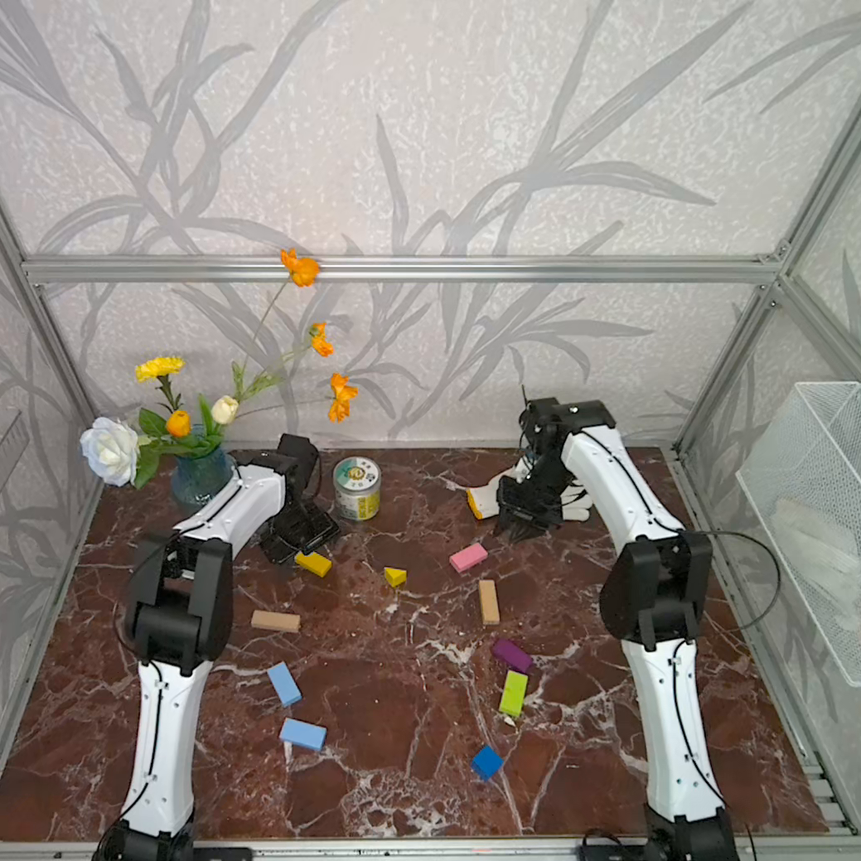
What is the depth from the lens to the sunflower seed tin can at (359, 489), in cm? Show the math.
Opposite edges: (359, 455), (359, 523)
Actual size ≈ 12.3 cm
Apparent size = 523 - 455 = 68 px
Focal length ≈ 610 px
Depth = focal length · actual size / apparent size = 610 · 12.3 / 68 = 110.3 cm
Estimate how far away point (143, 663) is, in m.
0.620
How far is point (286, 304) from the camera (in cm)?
103.5
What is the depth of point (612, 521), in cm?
70.2
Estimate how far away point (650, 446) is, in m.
1.246
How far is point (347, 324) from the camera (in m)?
1.067
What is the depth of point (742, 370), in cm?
109.2
